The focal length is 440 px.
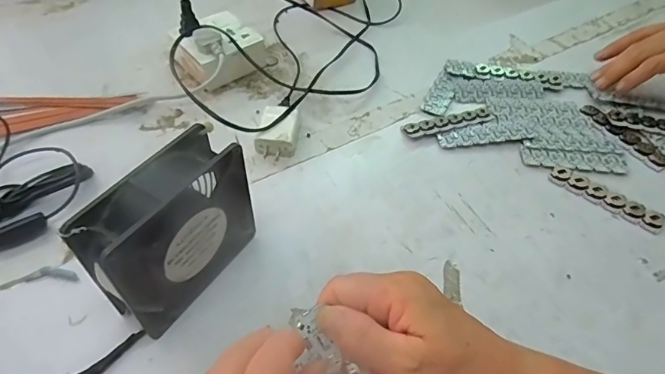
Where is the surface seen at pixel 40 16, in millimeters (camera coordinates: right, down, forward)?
(-405, -237, 618)

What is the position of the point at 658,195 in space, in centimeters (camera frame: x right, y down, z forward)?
(32.4, 0.8, 43.9)

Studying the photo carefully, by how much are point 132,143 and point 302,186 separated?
0.192 meters

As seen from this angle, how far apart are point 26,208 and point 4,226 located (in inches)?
1.10

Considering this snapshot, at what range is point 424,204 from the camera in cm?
43.2

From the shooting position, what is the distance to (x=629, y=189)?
44.6 centimetres

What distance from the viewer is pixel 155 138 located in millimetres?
480

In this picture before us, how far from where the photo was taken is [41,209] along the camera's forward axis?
40.3cm

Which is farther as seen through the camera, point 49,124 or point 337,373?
point 49,124

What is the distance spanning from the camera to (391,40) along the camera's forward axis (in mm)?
614

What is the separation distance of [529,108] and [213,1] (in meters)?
0.468

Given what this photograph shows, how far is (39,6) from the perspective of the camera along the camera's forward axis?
0.634m

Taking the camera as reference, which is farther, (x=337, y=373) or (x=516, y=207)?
(x=516, y=207)

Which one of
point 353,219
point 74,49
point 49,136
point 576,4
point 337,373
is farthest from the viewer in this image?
point 576,4

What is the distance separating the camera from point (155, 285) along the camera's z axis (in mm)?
327

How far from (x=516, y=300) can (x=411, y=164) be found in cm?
16.7

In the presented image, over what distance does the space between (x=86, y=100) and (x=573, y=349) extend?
0.540 m

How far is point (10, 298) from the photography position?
14.00 inches

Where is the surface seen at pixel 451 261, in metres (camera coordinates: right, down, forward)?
(0.105, 0.066, 0.392)

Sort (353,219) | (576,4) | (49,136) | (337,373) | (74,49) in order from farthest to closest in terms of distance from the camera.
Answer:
(576,4)
(74,49)
(49,136)
(353,219)
(337,373)

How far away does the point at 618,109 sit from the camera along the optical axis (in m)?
0.515

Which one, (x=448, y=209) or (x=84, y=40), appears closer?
(x=448, y=209)

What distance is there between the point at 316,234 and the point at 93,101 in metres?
0.309
